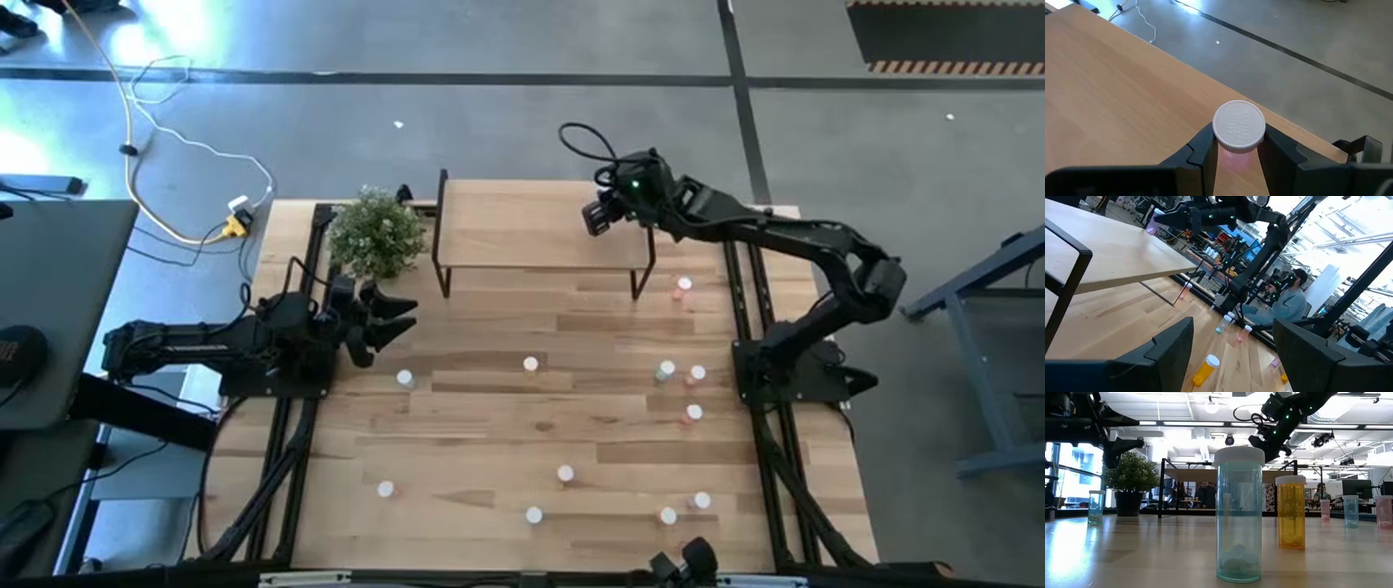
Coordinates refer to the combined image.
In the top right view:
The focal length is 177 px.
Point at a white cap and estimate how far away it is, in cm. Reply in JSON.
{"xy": [1239, 125], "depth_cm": 8.5}
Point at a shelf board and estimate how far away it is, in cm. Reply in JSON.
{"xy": [1116, 98], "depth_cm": 17.7}
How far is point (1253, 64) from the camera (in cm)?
156.1
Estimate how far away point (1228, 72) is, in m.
1.49
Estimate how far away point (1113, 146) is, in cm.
15.1
